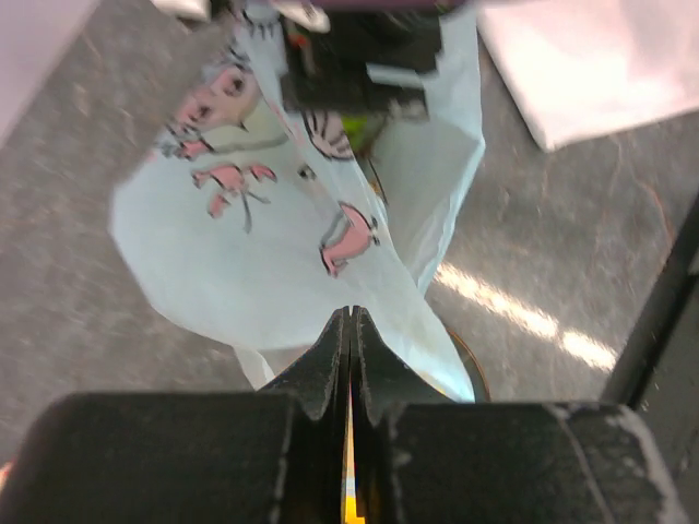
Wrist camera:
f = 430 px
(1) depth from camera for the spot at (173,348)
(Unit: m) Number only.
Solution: 0.448
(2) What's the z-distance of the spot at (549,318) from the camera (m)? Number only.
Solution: 0.447
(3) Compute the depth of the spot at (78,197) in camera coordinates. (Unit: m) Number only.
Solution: 0.467
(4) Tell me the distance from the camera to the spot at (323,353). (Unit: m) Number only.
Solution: 0.101
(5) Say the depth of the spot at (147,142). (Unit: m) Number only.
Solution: 0.473
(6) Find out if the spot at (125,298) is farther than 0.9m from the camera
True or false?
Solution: false
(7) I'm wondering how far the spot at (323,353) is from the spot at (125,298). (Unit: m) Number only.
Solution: 0.426
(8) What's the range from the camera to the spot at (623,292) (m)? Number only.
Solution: 0.450
